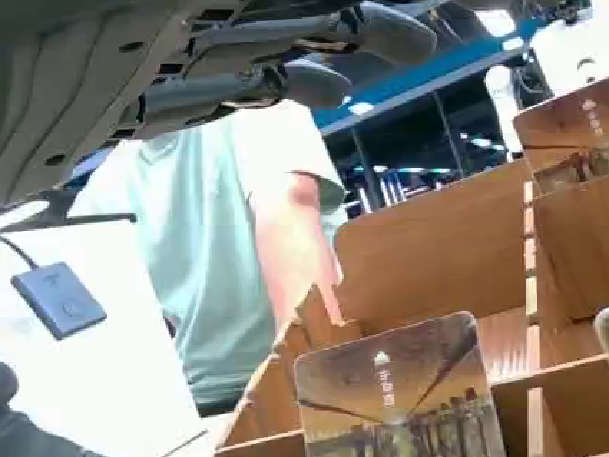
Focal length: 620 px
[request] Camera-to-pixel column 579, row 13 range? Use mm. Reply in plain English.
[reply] From where the picture was taken, pixel column 579, row 13 is about 2150 mm away.
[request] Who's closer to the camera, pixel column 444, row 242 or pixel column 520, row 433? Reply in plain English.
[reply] Depth-wise, of pixel column 444, row 242 and pixel column 520, row 433, the nearer is pixel column 520, row 433.
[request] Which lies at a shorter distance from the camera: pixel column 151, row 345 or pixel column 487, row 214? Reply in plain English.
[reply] Checking pixel column 151, row 345 against pixel column 487, row 214, the one with less depth is pixel column 487, row 214.
